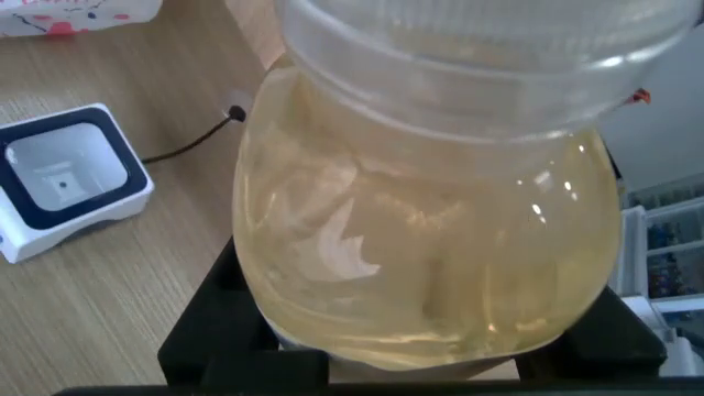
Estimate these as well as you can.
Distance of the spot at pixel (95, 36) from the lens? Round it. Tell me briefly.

It's 41 cm away.

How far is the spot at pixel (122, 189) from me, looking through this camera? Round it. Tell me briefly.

Estimated at 31 cm.

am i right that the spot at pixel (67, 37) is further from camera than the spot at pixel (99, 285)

yes

